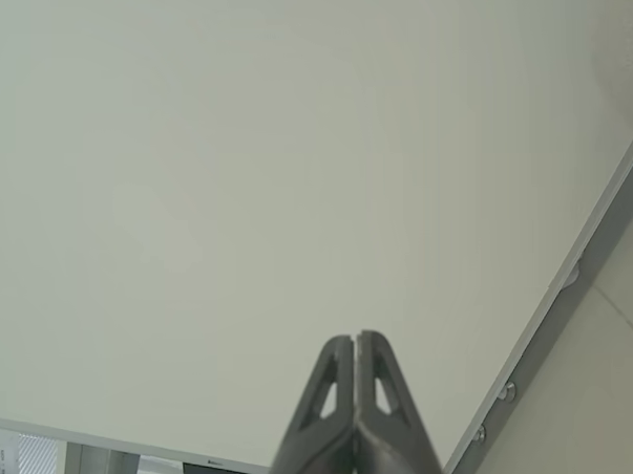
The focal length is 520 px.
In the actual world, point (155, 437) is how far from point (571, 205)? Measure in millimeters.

About 736 millimeters.

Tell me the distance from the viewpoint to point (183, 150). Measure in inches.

Maybe 26.1 inches.

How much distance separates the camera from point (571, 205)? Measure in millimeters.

About 712 millimeters.

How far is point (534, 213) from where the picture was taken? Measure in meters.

Point (534, 213) sits about 0.716 meters away.

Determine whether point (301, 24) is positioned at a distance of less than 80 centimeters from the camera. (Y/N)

Y.

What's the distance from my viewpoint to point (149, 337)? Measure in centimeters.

76.7 centimeters.

